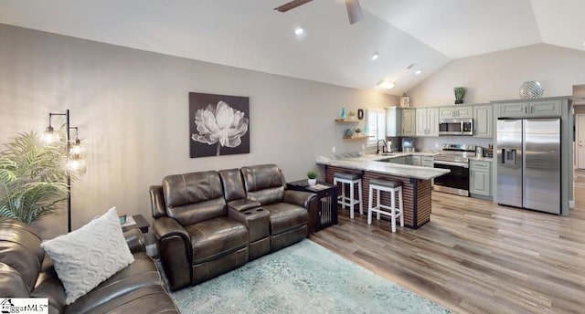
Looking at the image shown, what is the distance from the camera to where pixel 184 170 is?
3.73 m

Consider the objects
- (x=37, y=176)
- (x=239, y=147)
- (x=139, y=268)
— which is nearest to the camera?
(x=139, y=268)

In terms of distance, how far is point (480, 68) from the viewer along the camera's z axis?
20.7 feet

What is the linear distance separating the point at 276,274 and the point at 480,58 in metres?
6.65

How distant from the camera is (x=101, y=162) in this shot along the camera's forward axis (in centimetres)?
309

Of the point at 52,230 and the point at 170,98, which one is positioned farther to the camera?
the point at 170,98

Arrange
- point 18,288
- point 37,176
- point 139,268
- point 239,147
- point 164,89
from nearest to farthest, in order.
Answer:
1. point 18,288
2. point 139,268
3. point 37,176
4. point 164,89
5. point 239,147

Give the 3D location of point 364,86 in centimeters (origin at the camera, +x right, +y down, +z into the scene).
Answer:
(164, -161, 619)

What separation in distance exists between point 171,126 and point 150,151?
1.35 ft

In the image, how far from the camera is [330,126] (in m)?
5.67

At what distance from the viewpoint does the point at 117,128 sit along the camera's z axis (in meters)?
3.16

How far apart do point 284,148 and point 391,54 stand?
2.80 m

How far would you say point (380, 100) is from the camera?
6.97m

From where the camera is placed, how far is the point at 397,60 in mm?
5613

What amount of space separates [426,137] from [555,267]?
4714 millimetres

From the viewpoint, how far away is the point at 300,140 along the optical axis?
16.7 feet

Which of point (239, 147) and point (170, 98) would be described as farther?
point (239, 147)

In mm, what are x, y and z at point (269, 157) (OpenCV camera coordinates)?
(-398, 8, 4641)

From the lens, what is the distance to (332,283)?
9.03 ft

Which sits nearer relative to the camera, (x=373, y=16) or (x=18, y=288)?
(x=18, y=288)

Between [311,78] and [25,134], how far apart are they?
4065 millimetres

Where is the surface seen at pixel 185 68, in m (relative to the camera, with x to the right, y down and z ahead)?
(-1.43, -1.18, 3.62)

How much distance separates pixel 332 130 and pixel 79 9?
4325 mm
